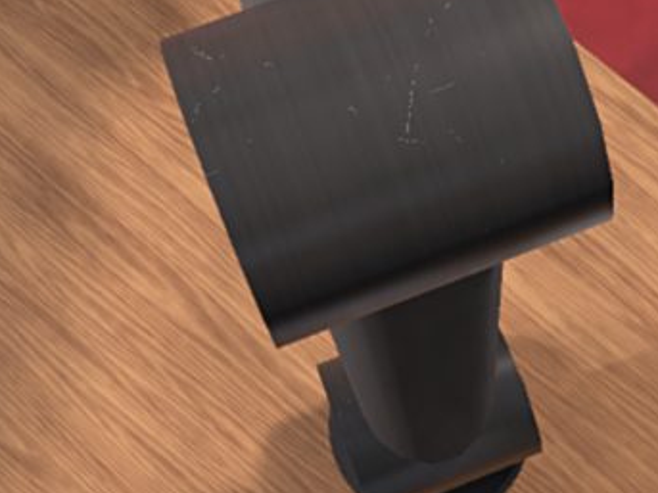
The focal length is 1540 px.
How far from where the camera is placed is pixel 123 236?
1.092m

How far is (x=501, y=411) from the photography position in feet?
2.970

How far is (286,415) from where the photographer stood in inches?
41.37

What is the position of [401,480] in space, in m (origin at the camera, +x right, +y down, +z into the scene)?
(0.043, 0.139, 0.912)

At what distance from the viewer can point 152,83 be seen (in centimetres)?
112.0

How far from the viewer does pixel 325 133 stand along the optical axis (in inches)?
16.98

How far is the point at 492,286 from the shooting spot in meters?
0.591

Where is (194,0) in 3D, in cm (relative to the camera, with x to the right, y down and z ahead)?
(-9.8, -17.9, 113.4)

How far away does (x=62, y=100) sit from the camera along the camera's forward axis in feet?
3.680

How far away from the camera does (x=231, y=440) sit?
1050mm

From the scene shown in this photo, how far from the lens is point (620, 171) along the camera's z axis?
3.528 ft
